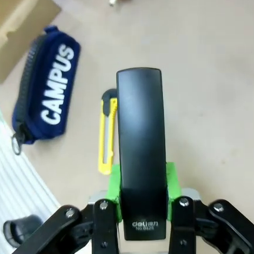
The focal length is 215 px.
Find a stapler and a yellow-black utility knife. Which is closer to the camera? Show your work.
Stapler: at (141, 138), depth ≈ 12.3 cm
Yellow-black utility knife: at (108, 135), depth ≈ 36.6 cm
Comparison: 12.3 < 36.6
Closer to the camera: stapler
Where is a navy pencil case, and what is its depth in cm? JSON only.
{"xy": [48, 90], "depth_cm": 36.9}
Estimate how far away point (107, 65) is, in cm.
39.0
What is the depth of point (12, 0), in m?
0.482
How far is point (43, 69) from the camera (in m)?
0.353
